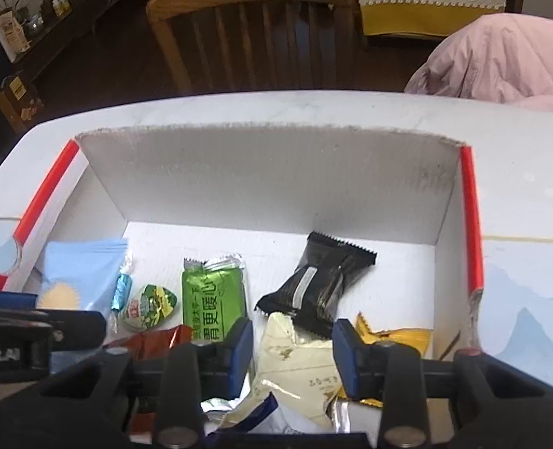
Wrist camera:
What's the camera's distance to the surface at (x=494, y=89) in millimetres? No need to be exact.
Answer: 511
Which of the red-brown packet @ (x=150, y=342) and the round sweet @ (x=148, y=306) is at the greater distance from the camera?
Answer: round sweet
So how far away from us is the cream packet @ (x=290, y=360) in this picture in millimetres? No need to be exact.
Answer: 200
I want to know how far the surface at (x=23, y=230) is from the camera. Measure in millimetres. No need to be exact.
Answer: 221
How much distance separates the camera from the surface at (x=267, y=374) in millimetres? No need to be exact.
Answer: 193
